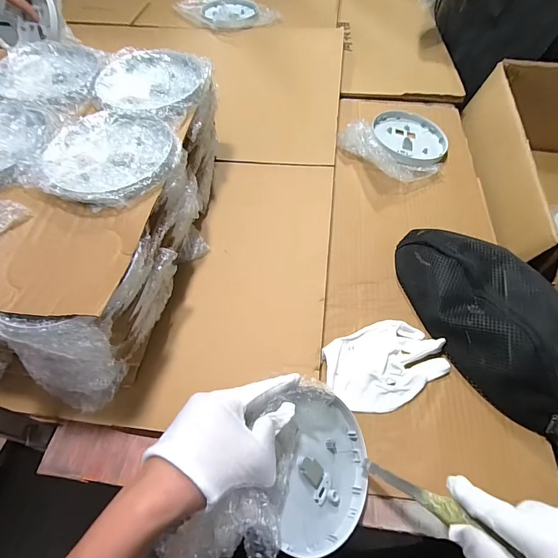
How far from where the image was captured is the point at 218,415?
276mm

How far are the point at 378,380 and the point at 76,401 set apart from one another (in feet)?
1.098

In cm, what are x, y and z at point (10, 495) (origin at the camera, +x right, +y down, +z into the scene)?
(-61.9, 50.1, 81.2)

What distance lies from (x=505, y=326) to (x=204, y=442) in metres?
0.328

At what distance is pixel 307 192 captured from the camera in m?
0.537

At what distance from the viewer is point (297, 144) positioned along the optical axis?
59.8 centimetres

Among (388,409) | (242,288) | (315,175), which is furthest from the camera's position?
(315,175)

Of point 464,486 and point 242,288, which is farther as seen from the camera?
point 242,288

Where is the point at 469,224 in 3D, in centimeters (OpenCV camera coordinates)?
(29.2, -8.4, 53.8)

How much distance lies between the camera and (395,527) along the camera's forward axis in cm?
34.2

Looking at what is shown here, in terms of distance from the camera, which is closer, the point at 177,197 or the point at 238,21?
the point at 177,197

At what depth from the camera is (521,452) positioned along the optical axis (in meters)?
0.375

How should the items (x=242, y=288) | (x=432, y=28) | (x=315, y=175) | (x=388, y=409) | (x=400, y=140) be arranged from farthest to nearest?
(x=432, y=28) → (x=400, y=140) → (x=315, y=175) → (x=242, y=288) → (x=388, y=409)

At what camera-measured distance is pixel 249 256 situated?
0.486 m

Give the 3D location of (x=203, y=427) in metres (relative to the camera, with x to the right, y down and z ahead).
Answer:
(-0.057, 0.113, 0.268)

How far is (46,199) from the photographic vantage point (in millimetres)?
364

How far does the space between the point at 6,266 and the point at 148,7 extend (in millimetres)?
862

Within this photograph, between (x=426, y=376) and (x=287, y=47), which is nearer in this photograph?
(x=426, y=376)

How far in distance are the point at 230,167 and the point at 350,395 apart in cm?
39.6

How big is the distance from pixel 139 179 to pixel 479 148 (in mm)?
592

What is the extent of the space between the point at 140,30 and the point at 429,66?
2.169 ft

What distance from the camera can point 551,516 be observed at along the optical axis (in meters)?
0.229

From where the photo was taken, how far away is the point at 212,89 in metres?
0.491
